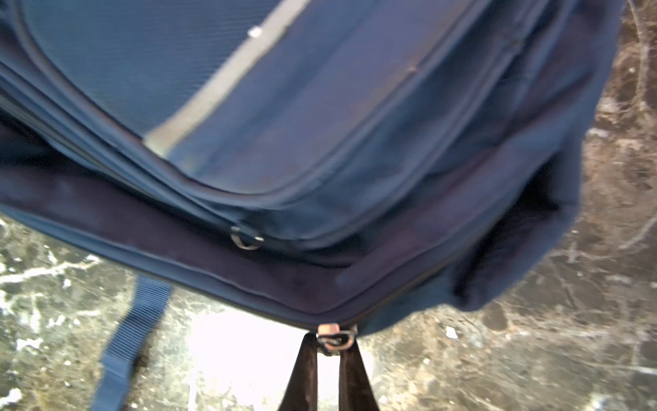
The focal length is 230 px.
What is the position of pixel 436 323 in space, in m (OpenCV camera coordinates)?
(0.075, 0.069, 0.153)

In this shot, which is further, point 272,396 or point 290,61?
point 272,396

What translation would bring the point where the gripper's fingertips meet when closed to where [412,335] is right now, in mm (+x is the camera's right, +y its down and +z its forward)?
(58, 27, 59)

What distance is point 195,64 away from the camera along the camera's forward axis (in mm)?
72

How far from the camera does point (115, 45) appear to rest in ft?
0.229

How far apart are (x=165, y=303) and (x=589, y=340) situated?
11.24 inches

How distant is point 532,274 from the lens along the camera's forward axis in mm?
151

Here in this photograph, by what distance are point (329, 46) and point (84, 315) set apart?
9.14 inches

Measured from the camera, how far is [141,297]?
16.4 cm

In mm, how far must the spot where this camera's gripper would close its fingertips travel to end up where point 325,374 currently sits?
80

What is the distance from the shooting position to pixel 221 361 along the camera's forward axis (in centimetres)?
16.0

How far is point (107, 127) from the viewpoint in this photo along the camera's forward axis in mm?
75

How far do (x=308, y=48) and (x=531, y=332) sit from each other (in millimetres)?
202

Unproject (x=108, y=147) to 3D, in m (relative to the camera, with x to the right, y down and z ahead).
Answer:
(-0.077, -0.021, 0.082)

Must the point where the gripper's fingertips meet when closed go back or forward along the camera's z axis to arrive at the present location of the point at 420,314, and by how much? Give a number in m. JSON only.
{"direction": "forward", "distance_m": 0.059}

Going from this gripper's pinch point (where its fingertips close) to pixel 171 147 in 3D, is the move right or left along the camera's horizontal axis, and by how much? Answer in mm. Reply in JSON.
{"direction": "left", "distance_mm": 53}

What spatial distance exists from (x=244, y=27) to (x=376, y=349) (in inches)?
6.81

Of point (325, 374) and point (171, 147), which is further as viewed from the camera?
point (325, 374)

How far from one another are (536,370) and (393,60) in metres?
0.198

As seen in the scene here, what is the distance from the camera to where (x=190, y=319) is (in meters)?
0.162

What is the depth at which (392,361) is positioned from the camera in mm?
154

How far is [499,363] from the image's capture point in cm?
15.1

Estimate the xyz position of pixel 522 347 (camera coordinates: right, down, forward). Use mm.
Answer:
(129, 83, 150)

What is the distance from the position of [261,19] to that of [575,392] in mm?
256

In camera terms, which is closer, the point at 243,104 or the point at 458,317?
the point at 243,104
